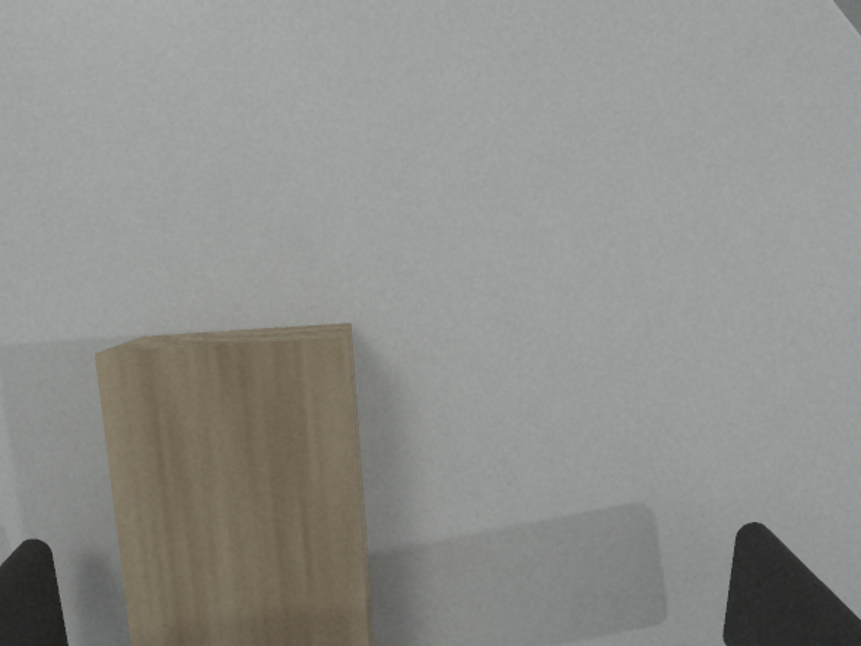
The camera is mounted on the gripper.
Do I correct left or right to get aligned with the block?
left
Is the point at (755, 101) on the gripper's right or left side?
right
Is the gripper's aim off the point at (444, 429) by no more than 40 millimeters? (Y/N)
Y
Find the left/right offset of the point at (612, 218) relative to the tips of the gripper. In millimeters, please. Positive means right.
33
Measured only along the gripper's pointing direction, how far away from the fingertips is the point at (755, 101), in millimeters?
18
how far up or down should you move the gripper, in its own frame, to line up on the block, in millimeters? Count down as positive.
-18
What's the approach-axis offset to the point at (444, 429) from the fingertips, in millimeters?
11
